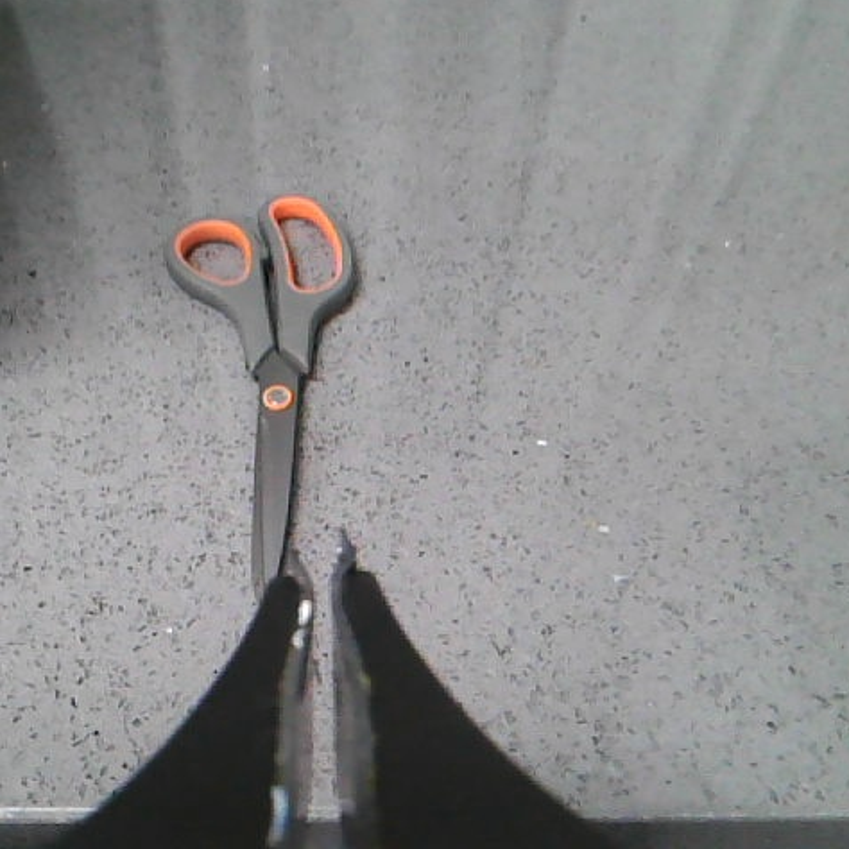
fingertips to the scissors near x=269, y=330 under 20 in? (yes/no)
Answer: Yes.
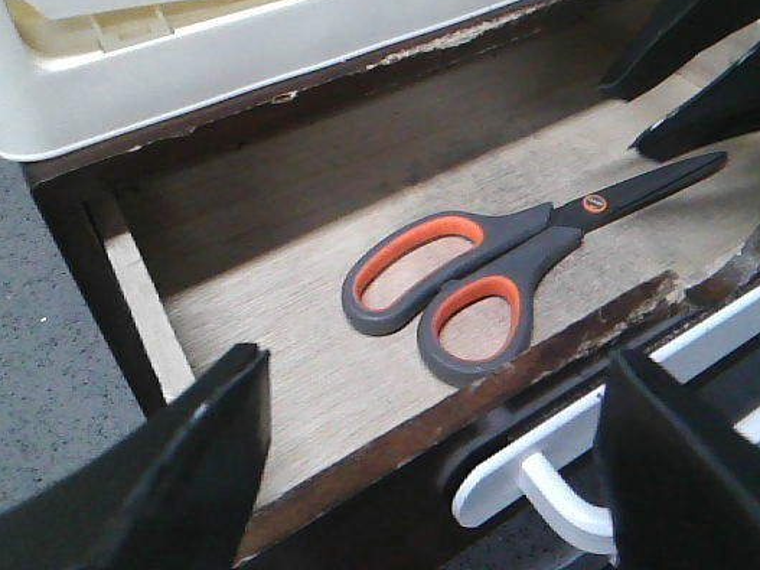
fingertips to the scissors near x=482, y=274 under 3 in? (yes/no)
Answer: No.
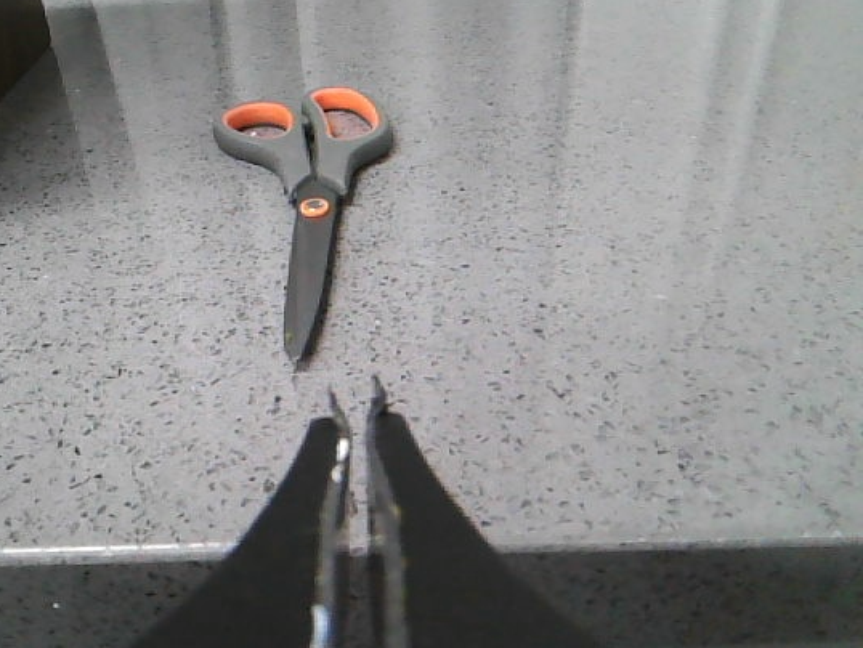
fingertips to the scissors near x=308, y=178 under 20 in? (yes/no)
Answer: Yes.
